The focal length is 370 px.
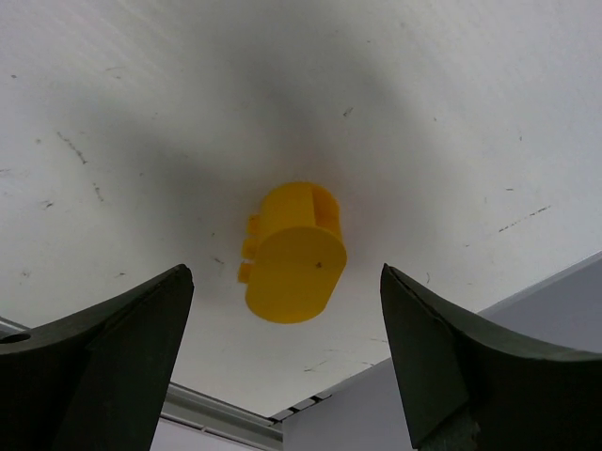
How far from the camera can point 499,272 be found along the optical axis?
0.695ft

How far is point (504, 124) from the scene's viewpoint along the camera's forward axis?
151 millimetres

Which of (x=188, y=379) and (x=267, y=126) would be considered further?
(x=188, y=379)

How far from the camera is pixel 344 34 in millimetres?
127

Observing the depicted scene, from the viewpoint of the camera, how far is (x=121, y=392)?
3.56 inches

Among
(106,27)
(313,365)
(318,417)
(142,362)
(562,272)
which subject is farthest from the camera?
(318,417)

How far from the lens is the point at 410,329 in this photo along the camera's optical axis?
0.11 meters

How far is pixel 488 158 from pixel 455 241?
50 millimetres

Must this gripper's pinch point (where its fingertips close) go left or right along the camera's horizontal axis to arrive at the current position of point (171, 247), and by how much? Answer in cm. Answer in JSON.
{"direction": "left", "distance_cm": 6.1}

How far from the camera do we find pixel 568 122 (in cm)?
15.2

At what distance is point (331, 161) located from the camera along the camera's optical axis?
0.525ft

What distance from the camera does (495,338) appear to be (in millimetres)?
76

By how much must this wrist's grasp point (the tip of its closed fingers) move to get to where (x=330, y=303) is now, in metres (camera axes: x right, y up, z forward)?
(0.024, -0.027, 0.075)

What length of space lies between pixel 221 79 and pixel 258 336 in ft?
0.55

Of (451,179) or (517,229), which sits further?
(517,229)

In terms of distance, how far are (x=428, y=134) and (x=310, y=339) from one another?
0.513ft

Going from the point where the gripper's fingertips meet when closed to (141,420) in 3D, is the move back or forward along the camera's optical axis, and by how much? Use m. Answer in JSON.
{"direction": "back", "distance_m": 0.048}

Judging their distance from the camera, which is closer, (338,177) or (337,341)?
(338,177)

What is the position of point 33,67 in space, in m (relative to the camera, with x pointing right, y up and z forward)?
(-0.096, 0.059, 0.131)

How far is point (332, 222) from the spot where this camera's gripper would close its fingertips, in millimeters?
29

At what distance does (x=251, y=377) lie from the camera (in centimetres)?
28.0

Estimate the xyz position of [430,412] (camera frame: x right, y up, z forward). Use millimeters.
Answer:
(32, -45, 91)

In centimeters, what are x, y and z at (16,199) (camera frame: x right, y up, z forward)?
(-13.1, 1.4, 16.7)

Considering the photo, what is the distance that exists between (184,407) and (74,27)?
0.991 ft

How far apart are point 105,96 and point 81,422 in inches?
4.49

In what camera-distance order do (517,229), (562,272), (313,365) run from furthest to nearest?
(313,365), (562,272), (517,229)

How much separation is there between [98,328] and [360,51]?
0.12 meters
